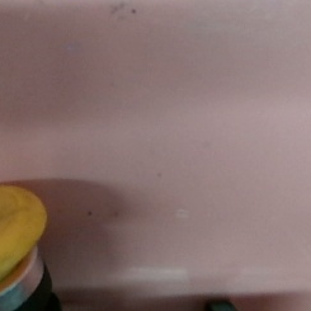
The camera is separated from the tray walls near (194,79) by twelve centimetres.
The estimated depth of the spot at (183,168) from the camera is thirteen centimetres.
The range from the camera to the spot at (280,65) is twelve centimetres.
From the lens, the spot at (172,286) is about fourteen centimetres away.
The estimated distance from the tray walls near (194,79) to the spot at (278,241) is five centimetres.
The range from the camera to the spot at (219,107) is thirteen centimetres.
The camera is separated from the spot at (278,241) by fourteen centimetres.
